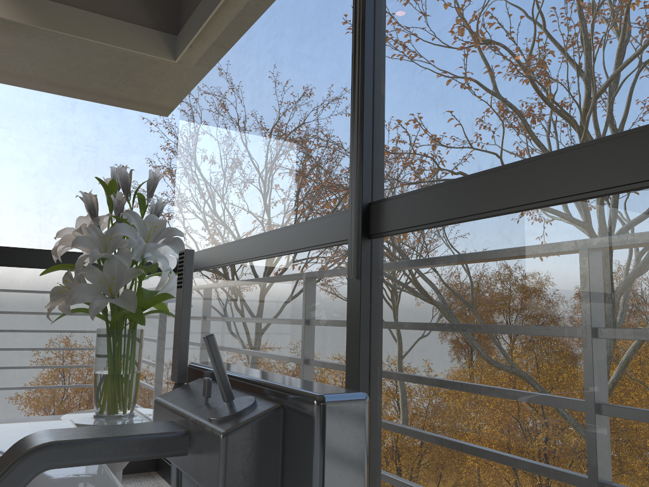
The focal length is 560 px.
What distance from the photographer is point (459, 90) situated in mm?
2907

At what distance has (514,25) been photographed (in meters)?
2.77

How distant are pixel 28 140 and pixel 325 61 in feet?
9.81

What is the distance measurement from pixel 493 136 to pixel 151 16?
14.3 m

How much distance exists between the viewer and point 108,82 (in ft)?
28.2

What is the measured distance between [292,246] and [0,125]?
4.23m

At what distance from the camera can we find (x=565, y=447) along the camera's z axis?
99.5ft

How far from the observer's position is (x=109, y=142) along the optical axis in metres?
5.53

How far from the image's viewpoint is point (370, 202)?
56.4 inches

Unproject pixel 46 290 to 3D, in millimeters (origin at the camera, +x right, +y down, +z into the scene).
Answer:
(-2390, 449, 4833)

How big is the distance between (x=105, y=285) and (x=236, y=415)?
122 centimetres

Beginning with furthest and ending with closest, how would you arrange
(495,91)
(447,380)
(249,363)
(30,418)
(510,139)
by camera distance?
1. (249,363)
2. (495,91)
3. (30,418)
4. (447,380)
5. (510,139)

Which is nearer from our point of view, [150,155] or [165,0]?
[165,0]

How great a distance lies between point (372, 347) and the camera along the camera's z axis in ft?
14.4

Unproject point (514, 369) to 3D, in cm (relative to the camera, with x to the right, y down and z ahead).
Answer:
(398, 275, 1174)

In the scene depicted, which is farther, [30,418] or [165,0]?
[30,418]

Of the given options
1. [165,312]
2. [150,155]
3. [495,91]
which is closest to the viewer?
[165,312]

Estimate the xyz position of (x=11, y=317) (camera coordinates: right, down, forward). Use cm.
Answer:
(-257, 65, 461)

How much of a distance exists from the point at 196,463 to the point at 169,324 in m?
4.43

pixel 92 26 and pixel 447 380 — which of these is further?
pixel 447 380

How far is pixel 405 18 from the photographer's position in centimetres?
311

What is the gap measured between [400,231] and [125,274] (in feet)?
2.75

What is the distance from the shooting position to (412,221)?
128 centimetres
